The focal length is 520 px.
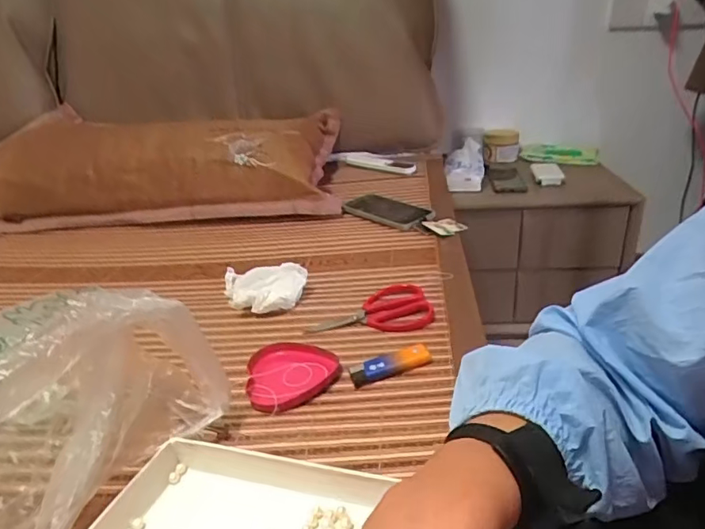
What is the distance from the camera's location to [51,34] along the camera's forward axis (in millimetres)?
1424

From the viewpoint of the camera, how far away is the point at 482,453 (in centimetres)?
25.3

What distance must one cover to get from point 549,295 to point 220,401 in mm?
1023

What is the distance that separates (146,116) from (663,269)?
1605mm

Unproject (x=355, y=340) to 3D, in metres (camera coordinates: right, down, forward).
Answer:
(0.003, 0.083, 0.567)

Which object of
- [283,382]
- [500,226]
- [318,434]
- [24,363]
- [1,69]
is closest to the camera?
[24,363]

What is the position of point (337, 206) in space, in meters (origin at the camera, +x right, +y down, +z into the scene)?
(-0.027, -0.106, 0.943)

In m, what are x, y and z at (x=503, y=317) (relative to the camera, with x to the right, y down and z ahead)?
(0.375, 0.131, 1.289)

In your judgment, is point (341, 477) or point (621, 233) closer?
point (341, 477)

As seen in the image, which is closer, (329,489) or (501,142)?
(329,489)

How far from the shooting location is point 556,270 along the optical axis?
122.5cm

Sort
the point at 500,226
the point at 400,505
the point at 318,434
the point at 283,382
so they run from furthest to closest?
the point at 500,226 > the point at 283,382 > the point at 318,434 > the point at 400,505

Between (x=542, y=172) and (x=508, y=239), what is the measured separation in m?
0.199

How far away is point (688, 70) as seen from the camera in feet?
4.074

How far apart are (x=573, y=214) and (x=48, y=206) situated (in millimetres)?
1099

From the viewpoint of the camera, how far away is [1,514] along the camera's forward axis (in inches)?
15.85

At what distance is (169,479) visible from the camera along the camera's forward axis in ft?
1.351

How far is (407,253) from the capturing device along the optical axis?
0.752m

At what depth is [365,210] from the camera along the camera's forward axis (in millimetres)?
912

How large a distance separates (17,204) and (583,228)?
1.183m

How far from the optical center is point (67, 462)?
39.5 cm

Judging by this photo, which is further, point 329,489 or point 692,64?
point 692,64

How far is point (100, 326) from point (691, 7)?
138.8cm
